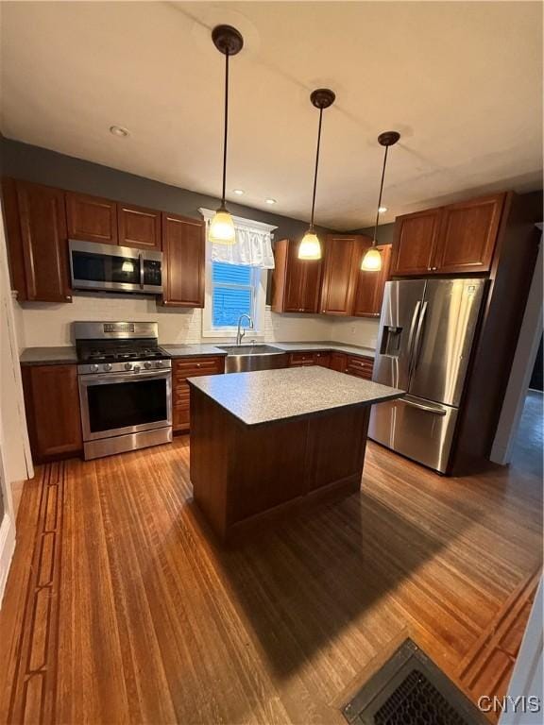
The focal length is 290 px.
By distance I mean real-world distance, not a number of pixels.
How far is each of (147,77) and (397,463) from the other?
12.0ft

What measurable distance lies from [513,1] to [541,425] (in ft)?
17.0

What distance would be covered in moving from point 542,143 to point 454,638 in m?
3.02

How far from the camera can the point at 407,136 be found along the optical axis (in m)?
2.00

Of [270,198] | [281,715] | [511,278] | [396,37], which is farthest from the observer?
[270,198]

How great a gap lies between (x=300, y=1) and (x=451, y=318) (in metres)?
2.36

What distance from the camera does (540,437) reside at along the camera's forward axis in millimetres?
3969

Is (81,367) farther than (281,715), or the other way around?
(81,367)

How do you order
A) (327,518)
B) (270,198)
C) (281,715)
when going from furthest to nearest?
(270,198), (327,518), (281,715)

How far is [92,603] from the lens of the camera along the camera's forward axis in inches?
56.7

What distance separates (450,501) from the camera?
2449 mm

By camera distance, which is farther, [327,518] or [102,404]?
[102,404]

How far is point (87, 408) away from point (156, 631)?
1.88 metres

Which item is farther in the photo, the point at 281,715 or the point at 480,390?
the point at 480,390

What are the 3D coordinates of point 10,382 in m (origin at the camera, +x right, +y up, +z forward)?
(-1.95, -0.15, 2.15)

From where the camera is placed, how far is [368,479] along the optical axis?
2.71m

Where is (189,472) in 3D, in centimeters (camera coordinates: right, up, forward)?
(-74, -99, 258)

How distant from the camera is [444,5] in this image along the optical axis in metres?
1.13

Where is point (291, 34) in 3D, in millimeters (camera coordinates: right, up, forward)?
(89, 1504, 1316)

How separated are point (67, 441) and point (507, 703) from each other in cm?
310

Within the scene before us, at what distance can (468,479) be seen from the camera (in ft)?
9.29

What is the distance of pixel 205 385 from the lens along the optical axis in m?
1.92

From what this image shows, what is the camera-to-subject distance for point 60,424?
2.54 m
